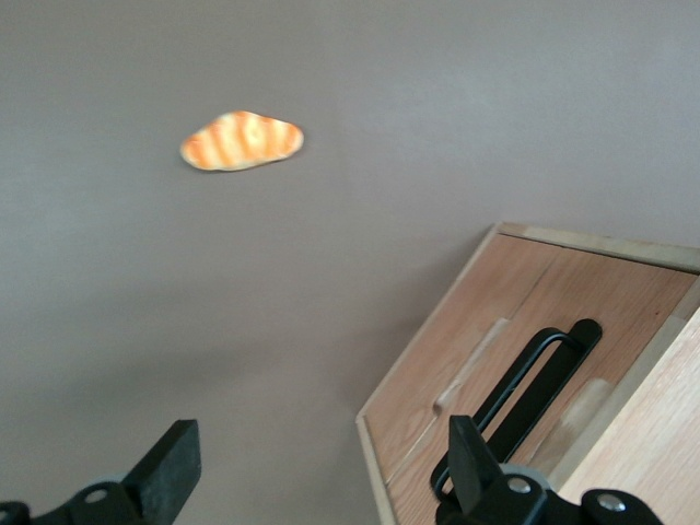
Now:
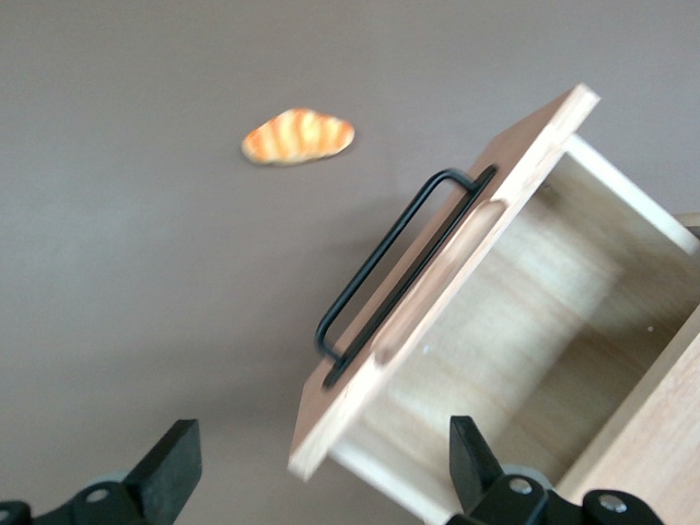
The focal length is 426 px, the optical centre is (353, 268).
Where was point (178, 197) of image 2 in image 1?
[116, 211]
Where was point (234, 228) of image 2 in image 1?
[181, 241]
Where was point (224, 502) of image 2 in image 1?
[194, 509]
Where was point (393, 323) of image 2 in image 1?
moved
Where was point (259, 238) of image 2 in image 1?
[209, 251]
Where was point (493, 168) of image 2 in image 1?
moved
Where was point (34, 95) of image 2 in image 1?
out of view
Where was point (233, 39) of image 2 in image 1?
[161, 31]
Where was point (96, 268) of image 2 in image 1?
[32, 291]
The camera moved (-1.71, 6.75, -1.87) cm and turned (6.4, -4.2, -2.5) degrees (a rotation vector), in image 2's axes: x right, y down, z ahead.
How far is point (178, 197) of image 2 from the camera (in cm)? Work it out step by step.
Match in image 1: (116, 211)
Lens distortion: small
Without the rotation = (116, 211) rotated by (-6.4, 4.2, 2.5) degrees = (159, 251)
Parallax in y = 251 − 197 = 54 px
Pixels from centre = 251 − 268 = -17 px
Depth = (focal length × move down − pixels from centre × move ahead) / parallax = (426 × 6.75 − (-17) × (-1.87)) / 54 = (2875.5 − 31.79) / 54 = 2843.71 / 54 = 52.7 cm
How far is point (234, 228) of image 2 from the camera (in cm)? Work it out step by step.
Match in image 1: (181, 241)
Lens distortion: small
Without the rotation = (181, 241) rotated by (-6.4, 4.2, 2.5) degrees = (217, 282)
Parallax in y = 282 − 228 = 54 px
Pixels from centre = 282 − 268 = 14 px
Depth = (focal length × move down − pixels from centre × move ahead) / parallax = (426 × 6.75 − 14 × (-1.87)) / 54 = (2875.5 − (-26.18)) / 54 = 2901.68 / 54 = 53.7 cm
